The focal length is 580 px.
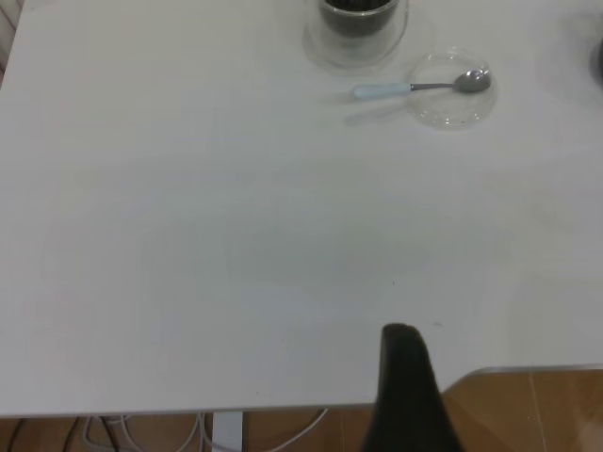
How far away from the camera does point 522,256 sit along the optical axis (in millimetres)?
495

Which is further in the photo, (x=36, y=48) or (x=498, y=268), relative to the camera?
(x=36, y=48)

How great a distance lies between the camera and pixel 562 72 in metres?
0.574

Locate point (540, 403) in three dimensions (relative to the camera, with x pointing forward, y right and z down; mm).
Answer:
(1197, 477, 351)

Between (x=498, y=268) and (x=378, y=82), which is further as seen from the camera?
(x=378, y=82)

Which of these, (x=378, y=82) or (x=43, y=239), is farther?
(x=378, y=82)

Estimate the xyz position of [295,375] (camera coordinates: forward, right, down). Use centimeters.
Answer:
(46.1, -1.0, 11.4)

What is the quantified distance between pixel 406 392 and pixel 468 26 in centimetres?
58.1

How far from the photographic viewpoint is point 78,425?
1.213 m

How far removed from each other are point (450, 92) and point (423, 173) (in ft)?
0.316

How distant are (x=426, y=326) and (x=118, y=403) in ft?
0.831

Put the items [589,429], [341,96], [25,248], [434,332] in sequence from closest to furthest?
1. [434,332]
2. [25,248]
3. [341,96]
4. [589,429]

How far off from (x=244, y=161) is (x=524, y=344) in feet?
0.961

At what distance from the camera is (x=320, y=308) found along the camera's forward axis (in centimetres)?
48.4

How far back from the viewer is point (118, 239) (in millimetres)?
519

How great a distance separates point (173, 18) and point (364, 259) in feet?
1.130

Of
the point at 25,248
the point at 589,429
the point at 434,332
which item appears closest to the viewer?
the point at 434,332

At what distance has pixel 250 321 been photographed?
1.580 feet

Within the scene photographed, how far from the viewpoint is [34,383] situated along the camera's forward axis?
46.8 cm

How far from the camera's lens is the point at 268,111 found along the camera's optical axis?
570 millimetres

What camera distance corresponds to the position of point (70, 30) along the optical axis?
62.6 centimetres

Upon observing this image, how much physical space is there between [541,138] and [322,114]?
0.677 feet

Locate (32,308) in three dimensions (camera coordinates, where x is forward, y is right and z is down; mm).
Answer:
(495, -234, 64)
